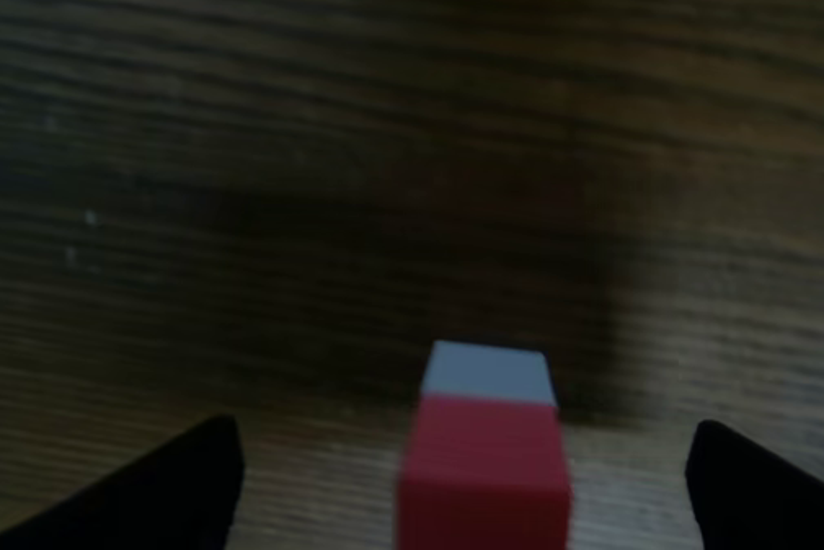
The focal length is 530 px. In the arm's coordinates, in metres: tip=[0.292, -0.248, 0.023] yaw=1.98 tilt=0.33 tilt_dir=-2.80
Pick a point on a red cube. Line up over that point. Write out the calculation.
Red cube: at (485, 482)
Going straight down, the gripper lands at: (459, 453)
Gap right in the image ~ 0.004 m
Gap up in the image ~ 0.009 m, after correcting for the viewing angle (in raw pixels, the point is below the landing spot)
Image right, in the arm's axes = (cos(yaw), sin(yaw)) = (cos(1.98), sin(1.98)) = (-0.398, 0.917)
Image up, in the arm's axes = (-sin(yaw), cos(yaw)) = (-0.917, -0.398)
Move = gap right * image right + gap up * image up = 0.004 * (-0.398, 0.917) + 0.009 * (-0.917, -0.398) = (-0.010, 0.000) m
New position = tip + move = (0.292, -0.248) + (-0.010, 0.000) = (0.282, -0.248) m
Distance to move = sqrt((-0.010)**2 + 0.000**2) = 0.010 m
Already lined up (within 0.02 m)? 0.010 < 0.02, so yes
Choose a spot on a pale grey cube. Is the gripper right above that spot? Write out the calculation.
Pale grey cube: at (490, 374)
Going straight down, the gripper lands at: (459, 453)
Gap right in the image ~ 0.005 m
Gap up in the image ~ 0.010 m
Image right, in the arm's axes = (cos(yaw), sin(yaw)) = (cos(1.98), sin(1.98)) = (-0.398, 0.917)
Image up, in the arm's axes = (-sin(yaw), cos(yaw)) = (-0.917, -0.398)
Move = gap right * image right + gap up * image up = 0.005 * (-0.398, 0.917) + 0.010 * (-0.917, -0.398) = (-0.011, 0.001) m
New position = tip + move = (0.292, -0.248) + (-0.011, 0.001) = (0.281, -0.247) m
Distance to move = sqrt((-0.011)**2 + 0.001**2) = 0.011 m
Lined up (within 0.02 m)? 0.011 < 0.02, so yes
